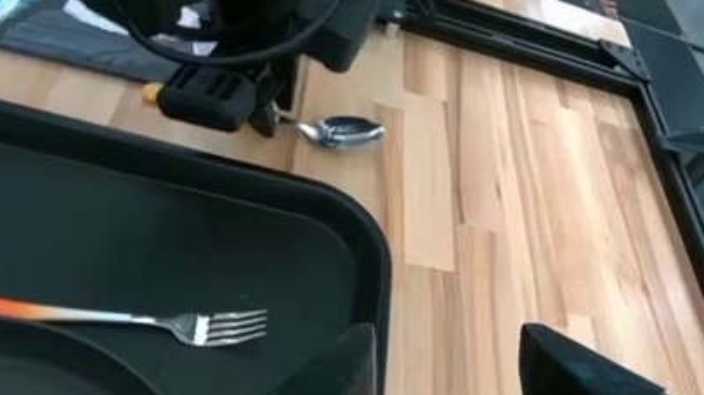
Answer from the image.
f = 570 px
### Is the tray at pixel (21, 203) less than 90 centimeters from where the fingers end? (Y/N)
Y.

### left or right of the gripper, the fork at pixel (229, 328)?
Left.

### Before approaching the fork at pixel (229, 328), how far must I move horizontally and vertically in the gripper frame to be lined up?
Left 4.7 inches, then down 4.6 inches.

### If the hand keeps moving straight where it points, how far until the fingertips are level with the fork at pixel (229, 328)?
8.7 inches.

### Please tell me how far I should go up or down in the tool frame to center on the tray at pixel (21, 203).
Down 1.7 inches.

